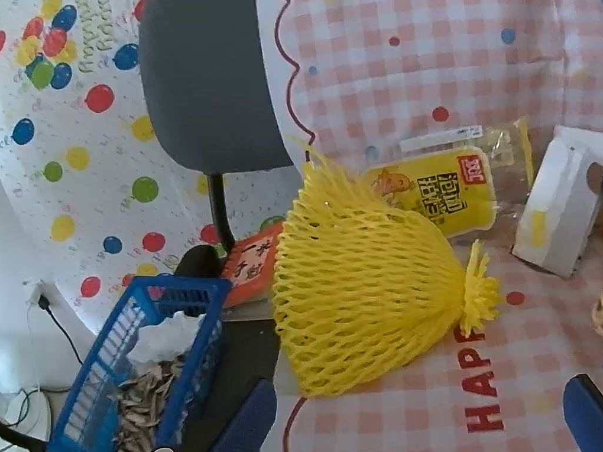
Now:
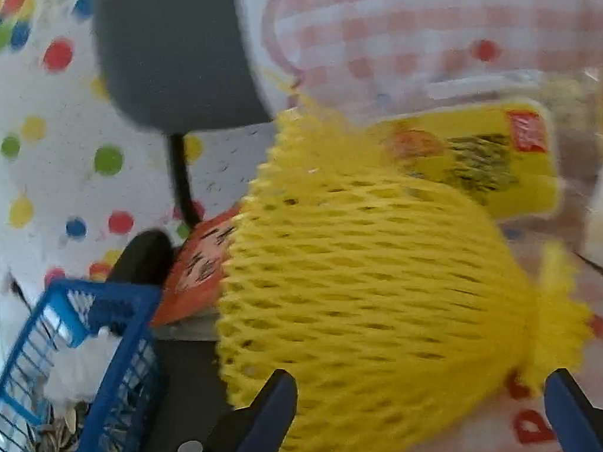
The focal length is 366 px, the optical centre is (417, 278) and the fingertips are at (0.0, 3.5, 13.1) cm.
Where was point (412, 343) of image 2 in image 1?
[392, 305]
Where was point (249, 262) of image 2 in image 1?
[292, 261]
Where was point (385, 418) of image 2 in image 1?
[376, 350]
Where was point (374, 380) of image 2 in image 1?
[370, 328]
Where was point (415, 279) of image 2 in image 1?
[394, 267]
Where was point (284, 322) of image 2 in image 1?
[316, 295]
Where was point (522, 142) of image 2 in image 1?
[469, 178]
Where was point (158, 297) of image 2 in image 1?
[229, 286]
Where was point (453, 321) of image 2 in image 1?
[417, 294]
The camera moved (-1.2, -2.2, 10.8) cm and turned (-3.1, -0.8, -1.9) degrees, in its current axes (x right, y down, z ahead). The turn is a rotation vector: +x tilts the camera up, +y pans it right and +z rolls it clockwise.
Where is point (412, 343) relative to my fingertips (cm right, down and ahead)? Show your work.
In image 1: (392, 305)
Lens distortion: small
With the camera's turn undone = (392, 305) rotated by (3.1, 0.8, 1.9) degrees = (397, 284)
Parallax in y = 284 - 343 = -59 px
Pixels from centre = 284 - 278 = 6 px
Depth = (focal length * move down - pixels from centre * move ahead) / parallax = (366 * (-2.2) - 6 * 10.8) / (-59) = (-805.2 - 64.8) / (-59) = -870 / (-59) = 14.7 cm
Right of the camera = (x - centre x) * depth / focal length = (412 - 417) * 14.7 / 366 = -0.2 cm
Down from the camera = (y - centre y) * depth / focal length = (343 - 278) * 14.7 / 366 = 2.6 cm
Offset = (right, down, depth) - fingertips = (-0.2, 2.6, 14.7) - (0.0, 3.5, 13.1) = (-0.2, -0.9, 1.6) cm
If I closed now, would that point be between the fingertips? no
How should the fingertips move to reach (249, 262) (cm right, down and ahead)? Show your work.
In image 1: (292, 261)
Lens distortion: too large to triangulate
Estimated depth: about 15.4 cm
Right of the camera: about -7.7 cm
Down from the camera: about -0.7 cm
Offset = (right, down, depth) - fingertips = (-7.7, -0.7, 15.4) - (0.0, 3.5, 13.1) = (-7.7, -4.2, 2.3) cm
If I closed now, would that point be between the fingertips? no
